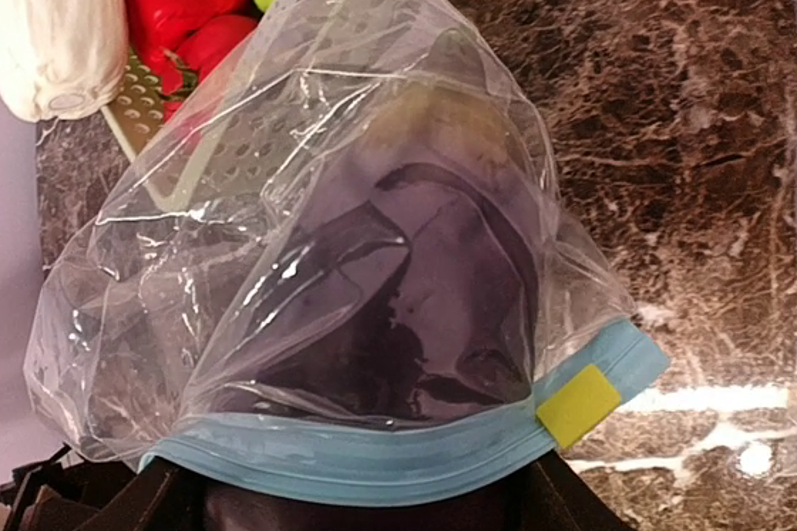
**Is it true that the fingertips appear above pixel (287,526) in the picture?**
yes

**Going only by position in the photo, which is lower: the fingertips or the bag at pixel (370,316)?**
the fingertips

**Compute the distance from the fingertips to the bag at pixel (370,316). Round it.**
0.04 metres

